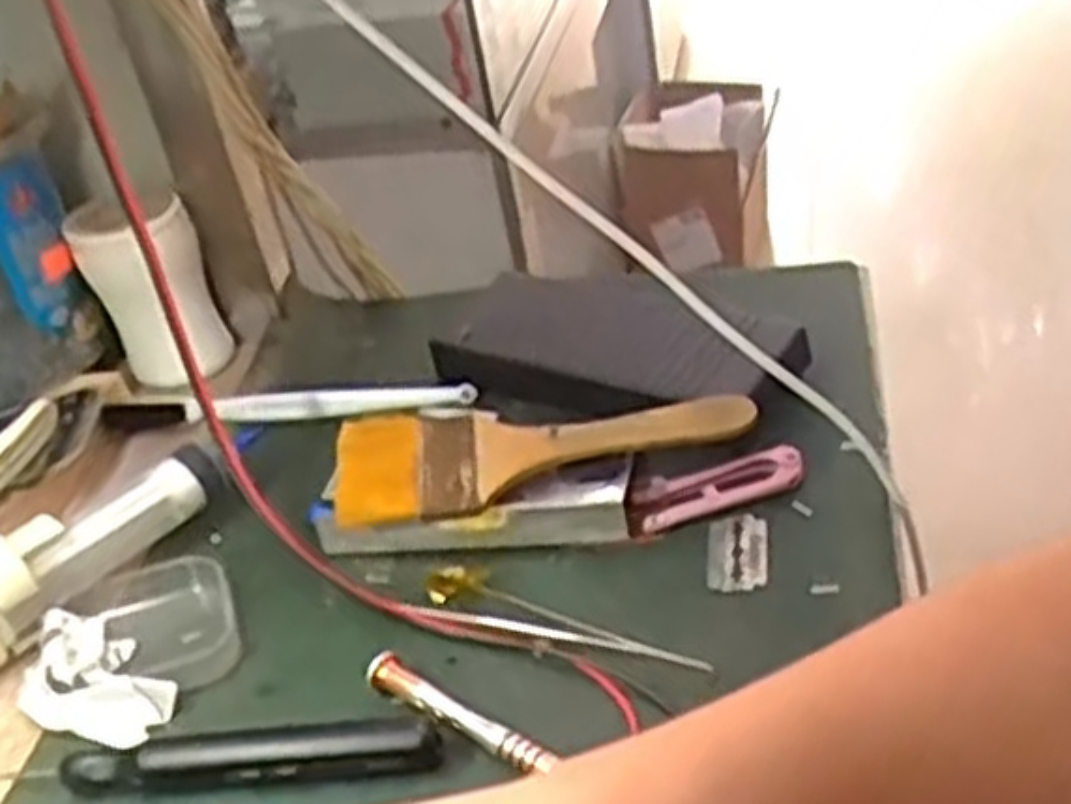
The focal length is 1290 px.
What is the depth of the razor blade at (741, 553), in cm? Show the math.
Edge pixels: (738, 514), (738, 592)
True size across the view ≈ 3.0 cm
Apparent size = 592 - 514 = 78 px
Distance from the camera = focal length * true size / apparent size = 1290 * 3.0 / 78 = 49.6 cm
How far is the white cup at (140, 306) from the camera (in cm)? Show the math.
Edge pixels: (98, 198), (178, 388)
True size across the view ≈ 9.7 cm
Apparent size = sqrt((178 - 98)^2 + (388 - 198)^2) = 206 px
Distance from the camera = focal length * true size / apparent size = 1290 * 9.7 / 206 = 60.7 cm
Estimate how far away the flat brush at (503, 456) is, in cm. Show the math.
Edge pixels: (336, 454), (758, 416)
True size across the view ≈ 16.5 cm
Apparent size = sqrt((758 - 336)^2 + (454 - 416)^2) = 424 px
Distance from the camera = focal length * true size / apparent size = 1290 * 16.5 / 424 = 50.2 cm
